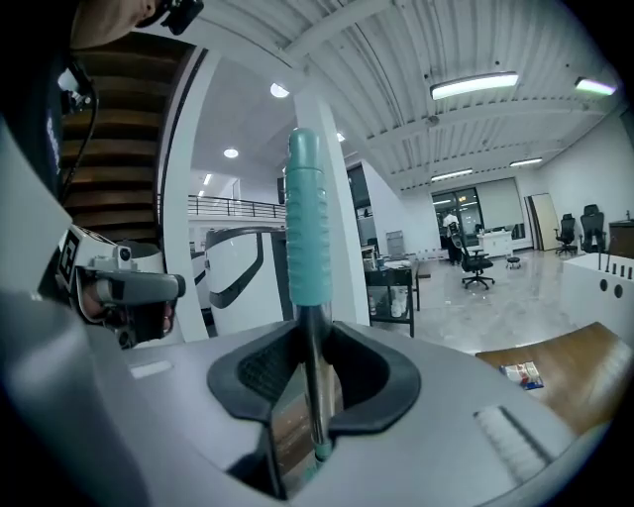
what is distance of the spot at pixel (x=418, y=193) to the camera
Reply in plain English. Answer: The spot at pixel (x=418, y=193) appears at a camera distance of 4.73 m.
What's the range from the camera to the spot at pixel (x=431, y=155)? Reply in plain English. Answer: The depth of the spot at pixel (x=431, y=155) is 2.61 m.
Looking at this photo, is the spot at pixel (x=411, y=276) or the teal grip at (x=310, y=219) farther from where the picture was taken? Reply in plain English. Answer: Seen from the camera, of the spot at pixel (x=411, y=276) and the teal grip at (x=310, y=219) the further one is the spot at pixel (x=411, y=276).
What distance separates the teal grip at (x=310, y=219) from the spot at pixel (x=203, y=167)? Reply in plain English. Answer: Measured point to point, the teal grip at (x=310, y=219) and the spot at pixel (x=203, y=167) are 7.67 m apart.
Depth-wise, the spot at pixel (x=345, y=111) or the spot at pixel (x=203, y=167): which comes first? Reply in plain English. Answer: In the depth comparison of the spot at pixel (x=345, y=111) and the spot at pixel (x=203, y=167), the closer one is the spot at pixel (x=345, y=111).
